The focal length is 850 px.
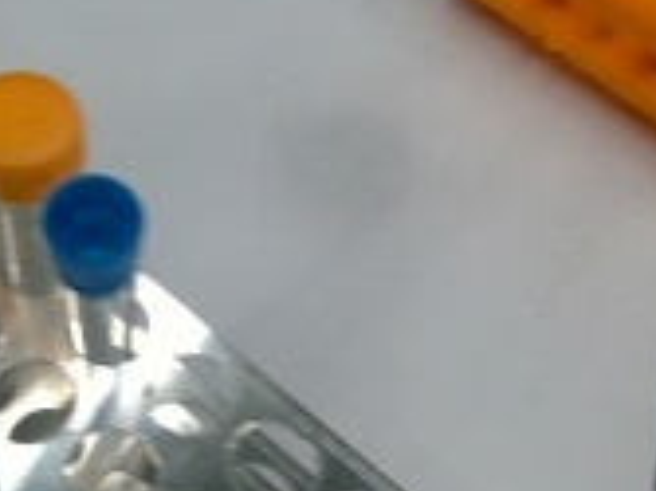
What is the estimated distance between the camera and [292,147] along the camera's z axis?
31.0 centimetres

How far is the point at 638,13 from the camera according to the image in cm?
31.3

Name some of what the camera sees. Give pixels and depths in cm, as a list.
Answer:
- orange-capped tube (21, 159): 13.9 cm
- blue-capped tube (92, 249): 13.5 cm

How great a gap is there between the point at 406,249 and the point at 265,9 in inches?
4.59

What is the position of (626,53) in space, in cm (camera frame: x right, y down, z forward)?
(11.0, -7.1, 33.6)

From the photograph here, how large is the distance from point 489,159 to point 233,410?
179 mm

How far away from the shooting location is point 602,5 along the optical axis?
0.319 meters

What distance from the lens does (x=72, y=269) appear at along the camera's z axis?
13.6 centimetres

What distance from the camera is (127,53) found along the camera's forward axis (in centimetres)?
31.8

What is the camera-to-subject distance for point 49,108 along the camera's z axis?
0.470ft

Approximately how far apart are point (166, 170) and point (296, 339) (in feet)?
0.250

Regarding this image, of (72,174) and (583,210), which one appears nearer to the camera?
(72,174)

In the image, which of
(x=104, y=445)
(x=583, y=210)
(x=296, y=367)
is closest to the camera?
(x=104, y=445)

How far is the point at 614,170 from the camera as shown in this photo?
333mm

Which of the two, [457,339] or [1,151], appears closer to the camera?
[1,151]

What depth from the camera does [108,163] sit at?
0.955ft

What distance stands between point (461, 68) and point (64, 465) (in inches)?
9.34

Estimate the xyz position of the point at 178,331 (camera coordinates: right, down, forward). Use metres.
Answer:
(-0.033, 0.019, 0.185)
